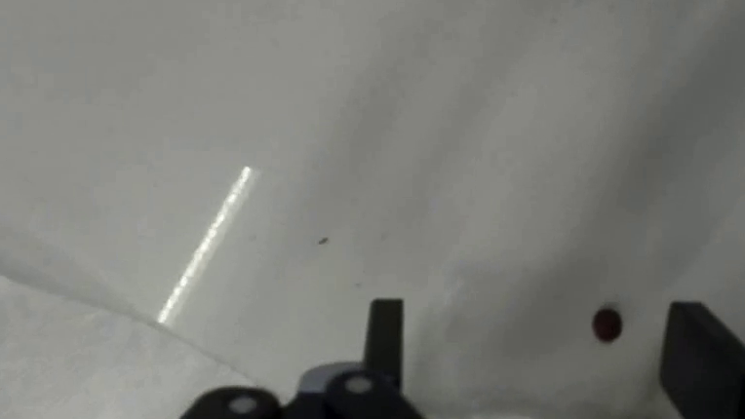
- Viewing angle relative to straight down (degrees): 16 deg
